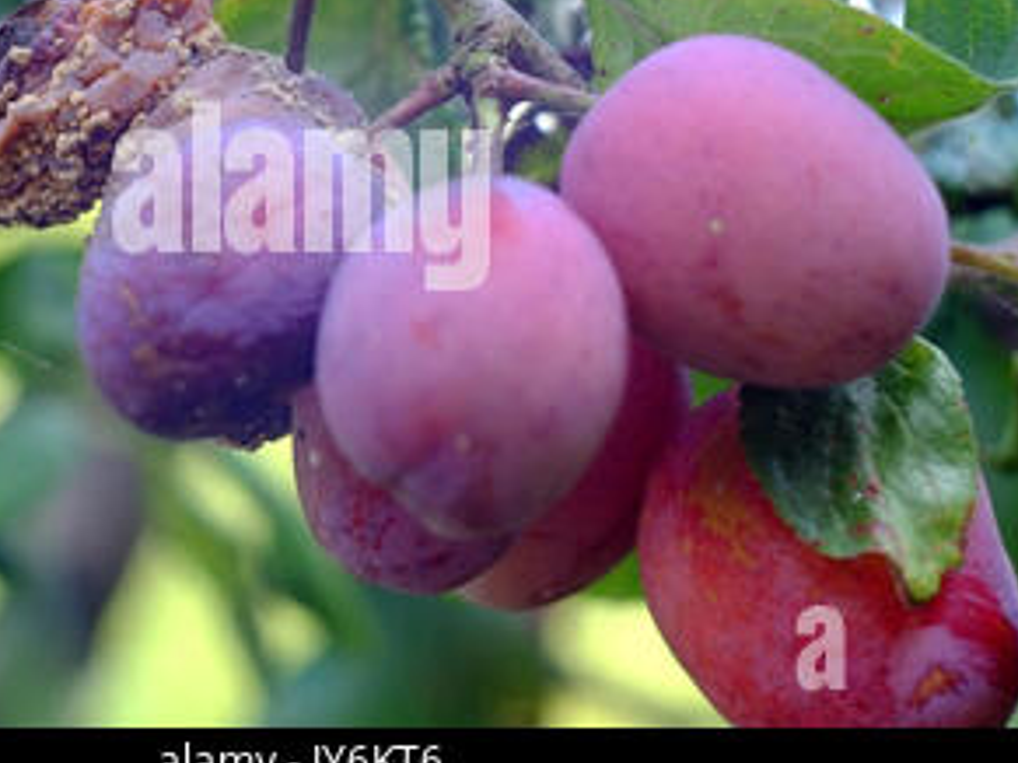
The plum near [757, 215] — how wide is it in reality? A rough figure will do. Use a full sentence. A grasp on the plum near [757, 215] requires a jaw opening of about 35 mm.
